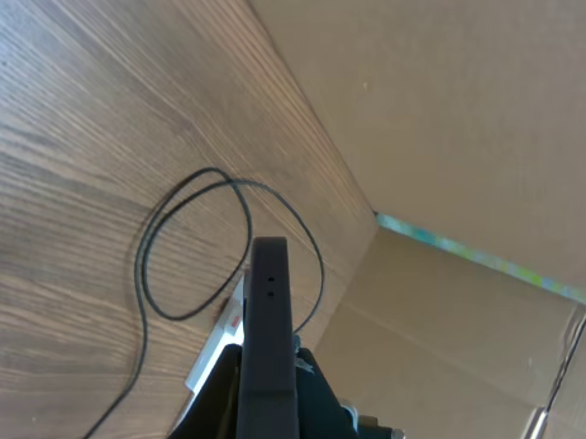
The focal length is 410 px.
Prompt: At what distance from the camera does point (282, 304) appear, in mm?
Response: 89 mm.

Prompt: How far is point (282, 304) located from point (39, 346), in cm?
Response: 42.1 cm.

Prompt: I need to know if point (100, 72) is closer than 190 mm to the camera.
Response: No.

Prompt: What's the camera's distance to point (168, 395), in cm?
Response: 59.4 cm.

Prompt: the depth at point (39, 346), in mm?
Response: 404 mm.

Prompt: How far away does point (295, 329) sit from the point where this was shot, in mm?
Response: 849 mm.

